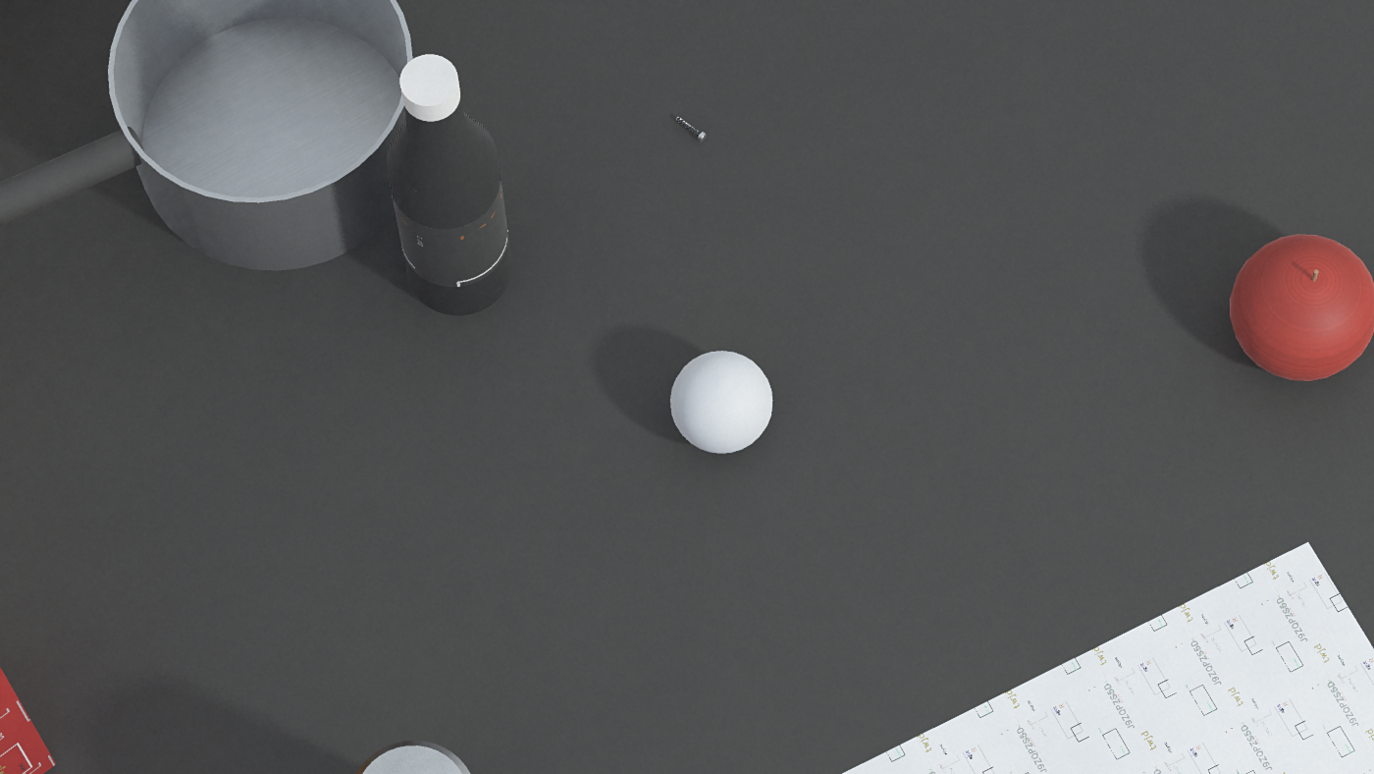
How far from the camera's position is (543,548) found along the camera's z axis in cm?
204.1

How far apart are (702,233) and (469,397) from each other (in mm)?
166

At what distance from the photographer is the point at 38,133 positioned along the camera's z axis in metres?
2.145

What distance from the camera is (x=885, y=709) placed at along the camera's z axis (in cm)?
200.3

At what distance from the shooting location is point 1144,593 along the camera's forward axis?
6.650ft

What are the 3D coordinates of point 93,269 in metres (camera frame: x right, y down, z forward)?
(-0.340, -0.067, 2.110)

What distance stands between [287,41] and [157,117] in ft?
0.290

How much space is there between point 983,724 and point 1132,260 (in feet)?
0.957

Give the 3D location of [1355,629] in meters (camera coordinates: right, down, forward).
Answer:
(0.366, 0.133, 2.017)

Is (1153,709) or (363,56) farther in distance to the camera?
(363,56)

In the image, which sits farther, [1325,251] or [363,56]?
[363,56]

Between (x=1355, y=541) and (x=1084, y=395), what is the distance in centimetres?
17.1

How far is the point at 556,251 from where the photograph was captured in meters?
2.111

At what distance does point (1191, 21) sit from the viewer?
2.165m

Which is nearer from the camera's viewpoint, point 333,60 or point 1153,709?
point 1153,709

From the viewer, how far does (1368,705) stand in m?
2.000

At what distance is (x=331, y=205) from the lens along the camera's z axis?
204.9 centimetres

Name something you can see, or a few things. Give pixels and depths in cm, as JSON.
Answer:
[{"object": "ball", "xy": [721, 402], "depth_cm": 201.5}]
